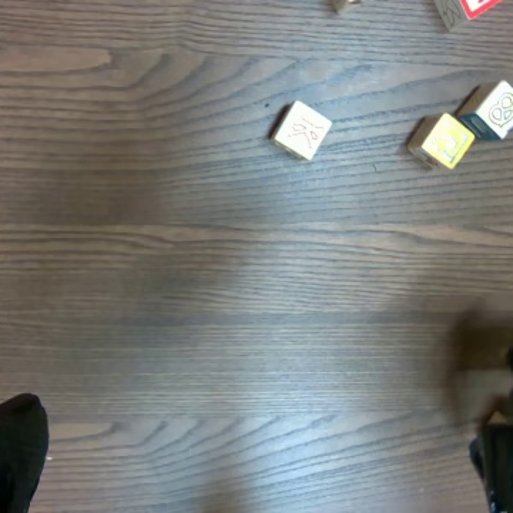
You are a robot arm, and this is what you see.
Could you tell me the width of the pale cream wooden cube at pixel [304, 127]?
approx. 1.2 inches

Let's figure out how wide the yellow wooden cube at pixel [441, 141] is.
approx. 1.5 inches

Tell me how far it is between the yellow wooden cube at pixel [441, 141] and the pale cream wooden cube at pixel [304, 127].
approx. 3.9 inches

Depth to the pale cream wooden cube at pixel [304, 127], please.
approx. 12.4 inches

